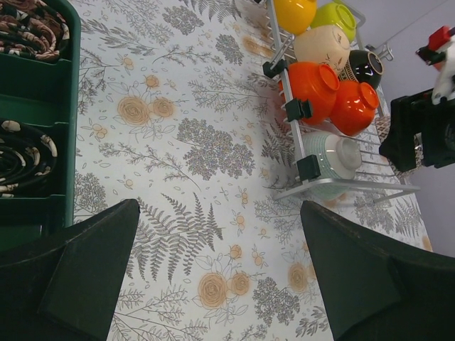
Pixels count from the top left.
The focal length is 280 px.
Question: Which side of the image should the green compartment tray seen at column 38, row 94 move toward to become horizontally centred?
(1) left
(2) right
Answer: (2) right

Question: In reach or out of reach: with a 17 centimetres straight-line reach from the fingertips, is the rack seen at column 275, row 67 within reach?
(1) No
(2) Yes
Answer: (1) No

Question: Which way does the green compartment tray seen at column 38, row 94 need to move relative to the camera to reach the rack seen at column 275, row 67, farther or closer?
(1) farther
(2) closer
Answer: (1) farther

